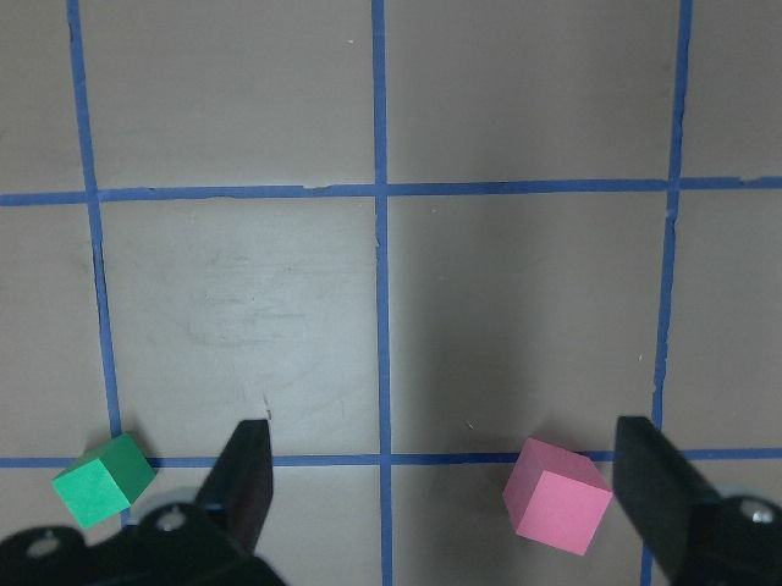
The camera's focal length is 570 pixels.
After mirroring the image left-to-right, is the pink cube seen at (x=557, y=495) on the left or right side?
left
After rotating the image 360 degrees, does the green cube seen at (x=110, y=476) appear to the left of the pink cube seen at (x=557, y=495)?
yes
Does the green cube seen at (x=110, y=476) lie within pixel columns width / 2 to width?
no
